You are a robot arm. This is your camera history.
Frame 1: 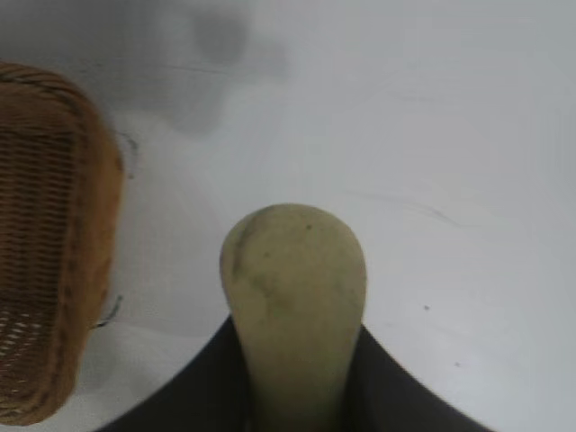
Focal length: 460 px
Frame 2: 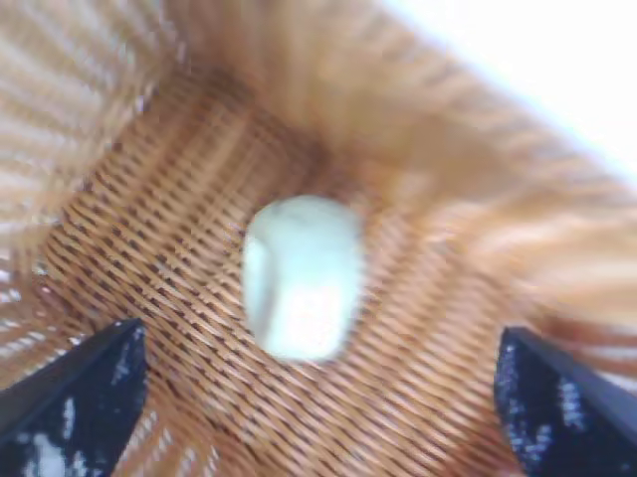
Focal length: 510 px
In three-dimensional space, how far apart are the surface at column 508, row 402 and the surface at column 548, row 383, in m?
0.019 metres

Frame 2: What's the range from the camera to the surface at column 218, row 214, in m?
0.302 metres

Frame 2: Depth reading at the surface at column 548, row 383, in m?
0.099 metres

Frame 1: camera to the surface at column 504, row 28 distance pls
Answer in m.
0.333 metres

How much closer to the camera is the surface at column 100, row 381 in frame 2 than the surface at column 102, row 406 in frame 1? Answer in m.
0.223 metres

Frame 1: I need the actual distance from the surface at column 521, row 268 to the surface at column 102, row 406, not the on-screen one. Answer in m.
0.304 metres

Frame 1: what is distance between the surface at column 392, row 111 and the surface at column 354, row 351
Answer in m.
0.269 metres

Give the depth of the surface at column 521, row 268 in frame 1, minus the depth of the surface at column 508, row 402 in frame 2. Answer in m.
0.203 metres

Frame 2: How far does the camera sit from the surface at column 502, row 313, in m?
0.307 metres

